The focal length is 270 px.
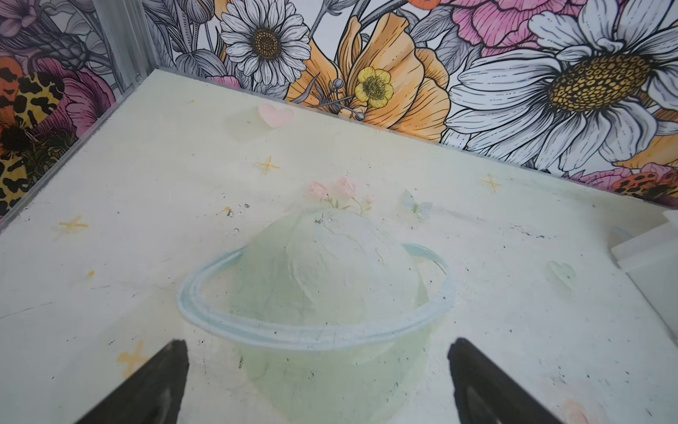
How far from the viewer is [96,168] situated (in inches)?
10.34

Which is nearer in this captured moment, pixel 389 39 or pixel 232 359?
pixel 232 359

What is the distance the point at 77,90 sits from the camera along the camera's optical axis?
30.4 cm

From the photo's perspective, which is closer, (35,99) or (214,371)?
(214,371)

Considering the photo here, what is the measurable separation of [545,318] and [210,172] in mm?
395

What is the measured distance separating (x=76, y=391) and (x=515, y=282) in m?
0.41

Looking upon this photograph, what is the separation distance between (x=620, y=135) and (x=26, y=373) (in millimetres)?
716

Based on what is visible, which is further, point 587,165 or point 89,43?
point 587,165

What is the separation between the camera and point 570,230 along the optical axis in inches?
15.55

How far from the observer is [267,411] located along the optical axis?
19.7 cm

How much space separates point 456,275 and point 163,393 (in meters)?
0.29

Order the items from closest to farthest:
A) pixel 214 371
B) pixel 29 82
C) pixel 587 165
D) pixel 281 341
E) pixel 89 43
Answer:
pixel 214 371 < pixel 281 341 < pixel 29 82 < pixel 89 43 < pixel 587 165

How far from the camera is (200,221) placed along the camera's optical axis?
0.858ft

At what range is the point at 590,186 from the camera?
49.9cm

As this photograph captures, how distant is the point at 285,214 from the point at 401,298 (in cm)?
14.6

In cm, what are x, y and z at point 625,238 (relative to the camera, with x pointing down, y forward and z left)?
(3.5, 41.7, -41.1)

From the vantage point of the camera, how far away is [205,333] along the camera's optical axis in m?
0.21

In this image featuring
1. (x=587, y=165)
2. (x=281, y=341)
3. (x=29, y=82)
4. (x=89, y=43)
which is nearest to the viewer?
(x=281, y=341)

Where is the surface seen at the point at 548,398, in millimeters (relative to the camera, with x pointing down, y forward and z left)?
(156, 258, -186)

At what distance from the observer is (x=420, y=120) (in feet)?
1.43

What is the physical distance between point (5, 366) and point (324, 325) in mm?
226

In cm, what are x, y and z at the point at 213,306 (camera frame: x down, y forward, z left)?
(7.6, 22.4, 10.8)

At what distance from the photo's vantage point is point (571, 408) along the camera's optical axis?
0.834ft
